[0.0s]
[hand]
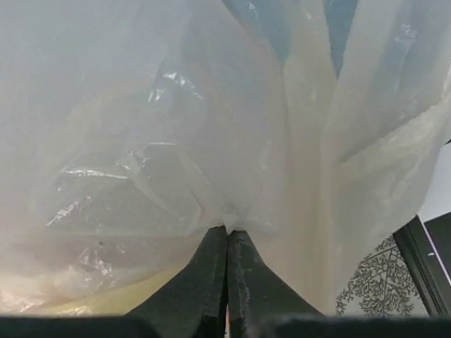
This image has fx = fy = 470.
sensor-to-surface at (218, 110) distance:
18.4cm
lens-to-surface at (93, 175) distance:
18.9cm
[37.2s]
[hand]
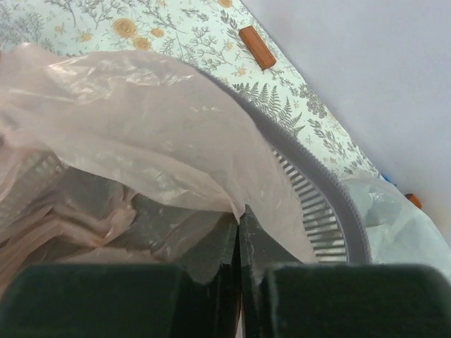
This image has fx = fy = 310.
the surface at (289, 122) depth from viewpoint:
57.8cm
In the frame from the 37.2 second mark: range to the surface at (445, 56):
40.3cm
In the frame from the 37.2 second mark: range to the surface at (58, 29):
50.8cm
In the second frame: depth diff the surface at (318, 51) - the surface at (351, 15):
8.7cm
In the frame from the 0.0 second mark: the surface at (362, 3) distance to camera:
19.3cm
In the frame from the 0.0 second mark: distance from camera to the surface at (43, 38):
20.8cm
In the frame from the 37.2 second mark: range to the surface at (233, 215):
12.4cm
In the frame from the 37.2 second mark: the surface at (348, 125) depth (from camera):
60.7cm
